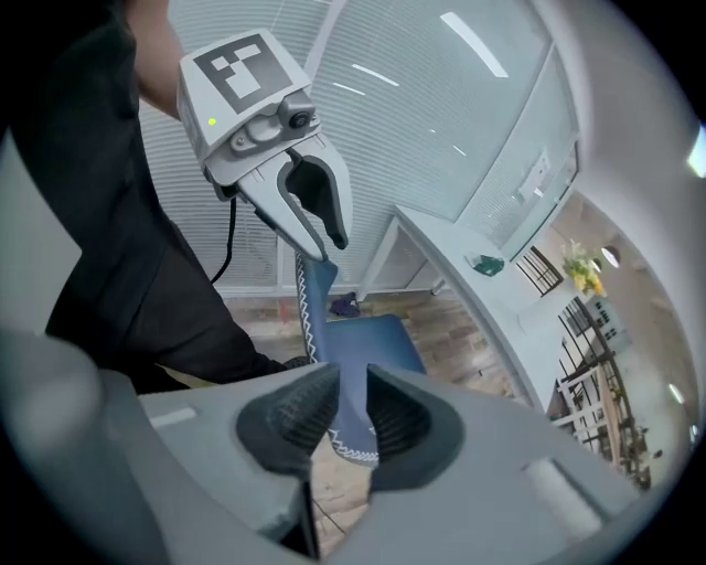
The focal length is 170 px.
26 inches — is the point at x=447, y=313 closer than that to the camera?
no

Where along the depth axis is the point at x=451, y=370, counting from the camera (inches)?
approx. 43.9 inches

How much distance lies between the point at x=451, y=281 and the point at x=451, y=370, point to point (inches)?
approx. 38.6 inches

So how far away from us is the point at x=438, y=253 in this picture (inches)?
approx. 23.1 inches

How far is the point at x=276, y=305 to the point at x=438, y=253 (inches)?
approx. 39.8 inches

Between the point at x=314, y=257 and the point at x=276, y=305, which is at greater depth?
the point at x=276, y=305

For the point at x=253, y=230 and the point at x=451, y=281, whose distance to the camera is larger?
the point at x=253, y=230

